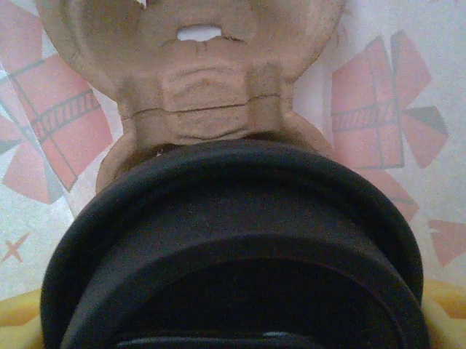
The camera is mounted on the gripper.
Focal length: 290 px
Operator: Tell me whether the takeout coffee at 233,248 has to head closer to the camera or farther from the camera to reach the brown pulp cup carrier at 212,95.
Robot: farther
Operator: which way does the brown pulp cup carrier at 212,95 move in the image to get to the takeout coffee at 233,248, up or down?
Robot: down
